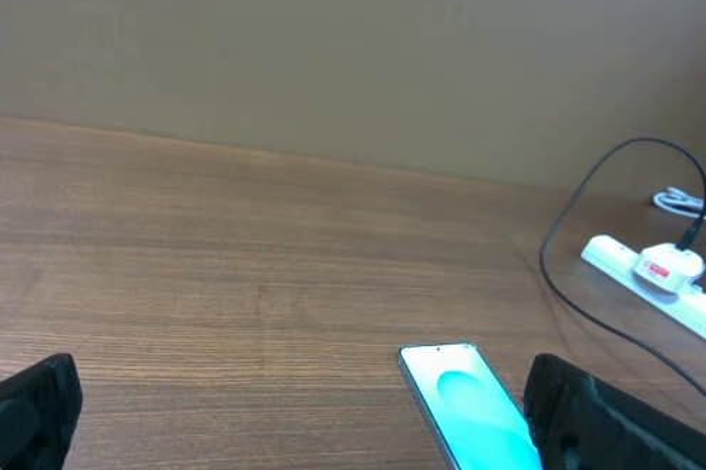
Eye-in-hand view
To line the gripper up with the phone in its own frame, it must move 0.18m down.
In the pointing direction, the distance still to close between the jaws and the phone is 0.15m.
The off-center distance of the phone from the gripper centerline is 0.11m right.
